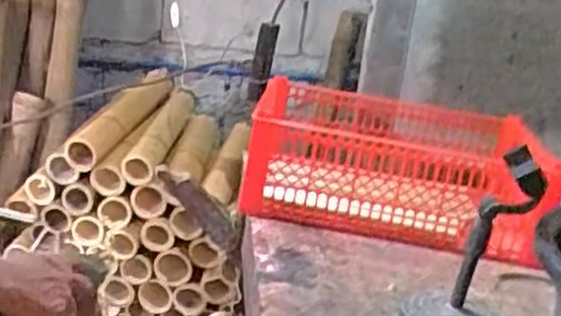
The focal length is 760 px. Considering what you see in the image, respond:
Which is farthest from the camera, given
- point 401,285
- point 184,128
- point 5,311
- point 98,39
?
point 98,39

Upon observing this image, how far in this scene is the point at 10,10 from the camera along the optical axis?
1685 mm

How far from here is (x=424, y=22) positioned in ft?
4.07

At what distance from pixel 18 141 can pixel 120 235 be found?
1.183 feet

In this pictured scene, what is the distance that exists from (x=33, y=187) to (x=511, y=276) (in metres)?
0.94

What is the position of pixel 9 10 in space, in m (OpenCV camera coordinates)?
(-0.605, -0.330, 1.678)

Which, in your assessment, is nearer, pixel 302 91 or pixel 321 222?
pixel 321 222

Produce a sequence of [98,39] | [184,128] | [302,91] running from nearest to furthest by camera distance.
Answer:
[302,91] → [184,128] → [98,39]

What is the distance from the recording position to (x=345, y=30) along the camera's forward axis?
2.03 m

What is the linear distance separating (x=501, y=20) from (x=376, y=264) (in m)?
0.52

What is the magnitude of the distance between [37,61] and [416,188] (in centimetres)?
101.4

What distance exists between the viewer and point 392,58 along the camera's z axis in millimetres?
1277

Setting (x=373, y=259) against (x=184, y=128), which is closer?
(x=373, y=259)

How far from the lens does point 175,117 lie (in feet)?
5.42

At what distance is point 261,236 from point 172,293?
597 mm

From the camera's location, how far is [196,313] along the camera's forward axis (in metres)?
1.51

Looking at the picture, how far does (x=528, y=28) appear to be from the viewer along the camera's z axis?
4.160 feet

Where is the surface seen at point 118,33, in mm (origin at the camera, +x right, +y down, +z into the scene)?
(-412, -317, 1919)

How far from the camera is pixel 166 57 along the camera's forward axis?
6.076ft

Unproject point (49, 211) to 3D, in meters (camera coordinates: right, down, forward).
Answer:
(-0.459, 0.107, 1.491)

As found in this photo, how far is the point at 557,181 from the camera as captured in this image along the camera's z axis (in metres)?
1.03

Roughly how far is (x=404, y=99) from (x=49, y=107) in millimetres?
771

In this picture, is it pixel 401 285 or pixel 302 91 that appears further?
pixel 302 91
